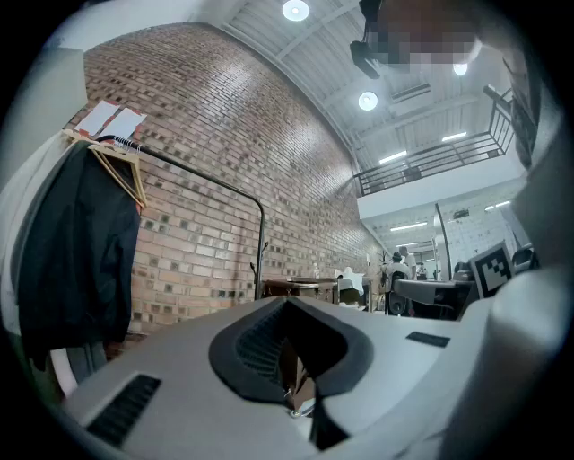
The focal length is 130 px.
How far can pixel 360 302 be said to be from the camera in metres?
1.269

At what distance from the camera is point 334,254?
1.957 metres

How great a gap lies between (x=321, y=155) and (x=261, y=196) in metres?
1.885

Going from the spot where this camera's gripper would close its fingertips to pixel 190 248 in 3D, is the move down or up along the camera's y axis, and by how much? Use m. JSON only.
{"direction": "down", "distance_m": 0.059}

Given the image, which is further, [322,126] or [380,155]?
[380,155]

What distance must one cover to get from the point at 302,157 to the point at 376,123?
4883 millimetres

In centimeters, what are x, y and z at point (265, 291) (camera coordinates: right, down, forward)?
(-18.5, 48.4, 99.0)

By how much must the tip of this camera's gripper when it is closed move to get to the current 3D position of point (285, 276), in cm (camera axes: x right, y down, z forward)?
(-3.7, 37.1, 107.2)

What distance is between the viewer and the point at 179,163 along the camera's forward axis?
533mm

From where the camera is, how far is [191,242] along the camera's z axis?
69.7cm

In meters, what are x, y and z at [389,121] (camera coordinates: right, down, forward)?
(3.931, -4.195, 3.728)

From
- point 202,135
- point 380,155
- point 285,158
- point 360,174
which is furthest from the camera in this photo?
point 380,155

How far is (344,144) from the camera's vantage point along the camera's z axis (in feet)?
14.957

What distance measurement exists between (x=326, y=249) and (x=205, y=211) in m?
1.523

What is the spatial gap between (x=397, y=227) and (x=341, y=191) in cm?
366.0

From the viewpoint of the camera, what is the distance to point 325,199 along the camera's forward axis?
2068 mm

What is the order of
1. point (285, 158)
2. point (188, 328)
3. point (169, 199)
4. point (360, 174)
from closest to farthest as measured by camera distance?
point (188, 328) < point (169, 199) < point (285, 158) < point (360, 174)

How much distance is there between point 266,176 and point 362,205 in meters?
3.383

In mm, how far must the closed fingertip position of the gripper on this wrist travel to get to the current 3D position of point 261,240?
703

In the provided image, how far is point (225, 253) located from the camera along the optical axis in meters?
0.838

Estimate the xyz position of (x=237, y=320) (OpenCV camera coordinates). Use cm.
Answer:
(-3.2, 5.6, 7.2)

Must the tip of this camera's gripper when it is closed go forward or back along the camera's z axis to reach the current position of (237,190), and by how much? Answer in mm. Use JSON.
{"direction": "forward", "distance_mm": 640}

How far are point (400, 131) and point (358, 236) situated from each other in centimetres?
502.4

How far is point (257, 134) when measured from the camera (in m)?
1.258

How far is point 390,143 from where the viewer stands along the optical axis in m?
4.278

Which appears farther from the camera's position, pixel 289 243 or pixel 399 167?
pixel 399 167
